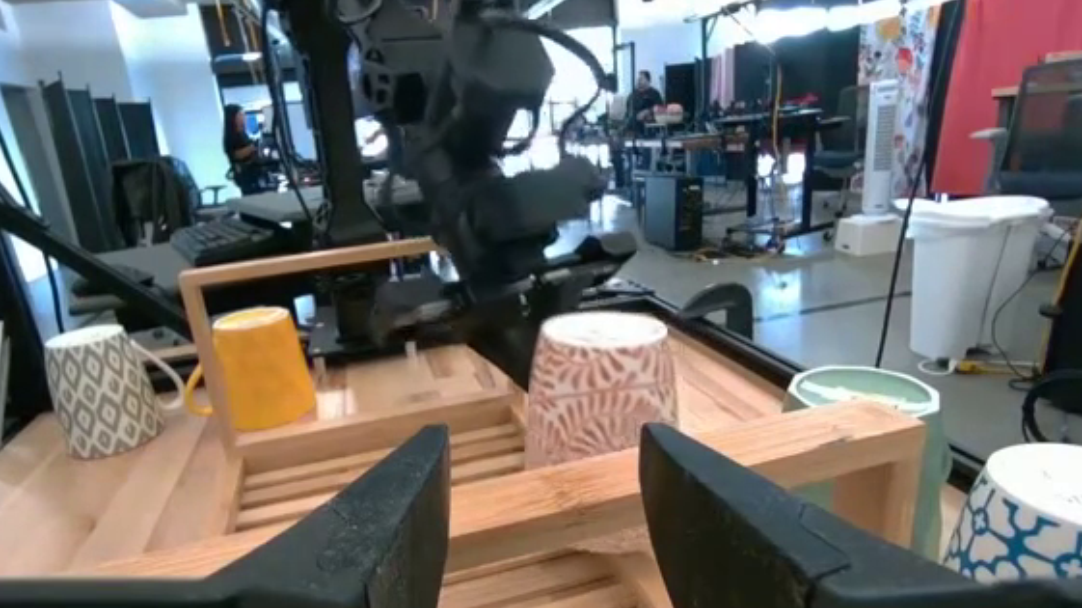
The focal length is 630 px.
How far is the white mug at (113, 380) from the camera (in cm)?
58.0
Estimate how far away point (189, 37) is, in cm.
400.2
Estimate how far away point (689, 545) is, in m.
0.086
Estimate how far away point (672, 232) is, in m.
4.604
